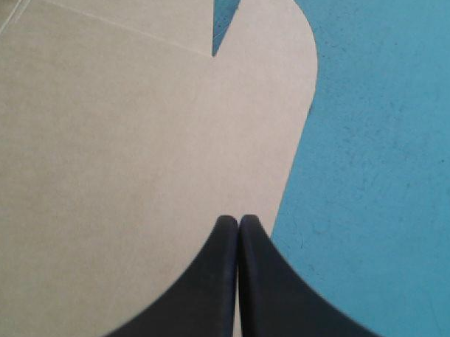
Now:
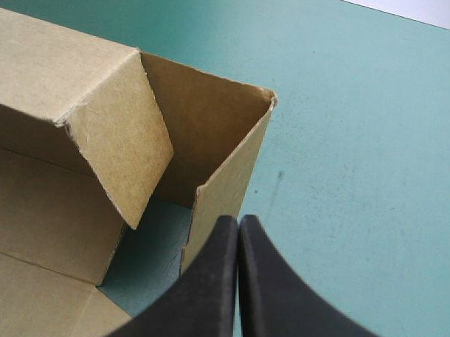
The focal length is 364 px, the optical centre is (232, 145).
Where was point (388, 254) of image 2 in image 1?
[427, 215]
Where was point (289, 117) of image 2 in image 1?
[329, 34]
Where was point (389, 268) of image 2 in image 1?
[425, 232]
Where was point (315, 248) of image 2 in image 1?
[340, 202]
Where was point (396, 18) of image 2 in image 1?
out of view
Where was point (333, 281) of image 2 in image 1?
[357, 241]
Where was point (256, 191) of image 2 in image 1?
[275, 126]
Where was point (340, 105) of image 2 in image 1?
[397, 21]
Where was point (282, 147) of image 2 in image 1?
[316, 72]
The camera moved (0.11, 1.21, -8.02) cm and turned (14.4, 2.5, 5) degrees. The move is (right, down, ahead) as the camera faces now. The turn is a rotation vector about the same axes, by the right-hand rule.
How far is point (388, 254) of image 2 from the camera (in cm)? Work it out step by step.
In image 1: (427, 215)
Lens distortion: small
Without the rotation = (427, 215) rotated by (-14.4, -2.5, -5) degrees = (431, 296)
Shift in x = 431 - 388 = 43 px
Pixels from centre = 431 - 232 = 199 px
Depth = (focal length * move right - pixels from centre * move ahead) / shift = (364 * 0.11 - 199 * (-8.02)) / 43 = (40.04 - (-1595.98)) / 43 = 1636.02 / 43 = 38.0 cm
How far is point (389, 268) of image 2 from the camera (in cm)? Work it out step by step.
In image 1: (425, 232)
Lens distortion: small
Without the rotation = (425, 232) rotated by (-14.4, -2.5, -5) degrees = (433, 315)
Shift in y = 315 - 268 = 47 px
Pixels from centre = 315 - 145 = 170 px
Depth = (focal length * move down - pixels from centre * move ahead) / shift = (364 * 1.21 - 170 * (-8.02)) / 47 = (440.44 - (-1363.4)) / 47 = 1803.84 / 47 = 38.4 cm
